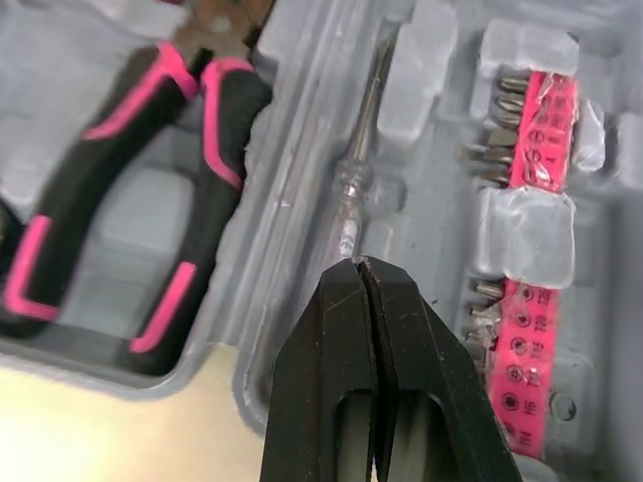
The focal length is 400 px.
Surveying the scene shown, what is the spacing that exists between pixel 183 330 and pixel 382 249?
0.212ft

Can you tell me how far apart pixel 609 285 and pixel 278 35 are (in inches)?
5.53

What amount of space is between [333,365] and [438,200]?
0.089 metres

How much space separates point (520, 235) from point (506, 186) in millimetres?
19

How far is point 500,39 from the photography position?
0.145 m

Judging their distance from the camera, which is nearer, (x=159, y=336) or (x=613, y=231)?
(x=159, y=336)

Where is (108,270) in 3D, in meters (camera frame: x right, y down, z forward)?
(-0.064, 0.009, 0.114)

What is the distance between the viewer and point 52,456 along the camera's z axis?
0.338 feet

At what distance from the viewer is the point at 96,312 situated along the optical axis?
0.111 m

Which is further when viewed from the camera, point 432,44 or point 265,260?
point 432,44

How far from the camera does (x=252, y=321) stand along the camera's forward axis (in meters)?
0.106

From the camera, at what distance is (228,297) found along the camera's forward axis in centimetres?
10.6

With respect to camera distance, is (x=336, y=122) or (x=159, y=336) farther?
(x=336, y=122)

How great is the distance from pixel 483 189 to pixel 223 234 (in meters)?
0.086

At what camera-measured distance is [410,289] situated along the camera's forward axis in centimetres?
7.5

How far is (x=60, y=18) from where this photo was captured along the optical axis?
13.6cm

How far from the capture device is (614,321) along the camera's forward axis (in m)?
0.122

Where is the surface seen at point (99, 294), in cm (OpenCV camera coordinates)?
(-6.5, 1.6, 11.3)

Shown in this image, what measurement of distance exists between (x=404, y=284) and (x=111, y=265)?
0.088 m

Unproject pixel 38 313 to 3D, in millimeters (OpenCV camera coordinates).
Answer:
(-80, 21, 107)

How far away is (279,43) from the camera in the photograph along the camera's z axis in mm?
136
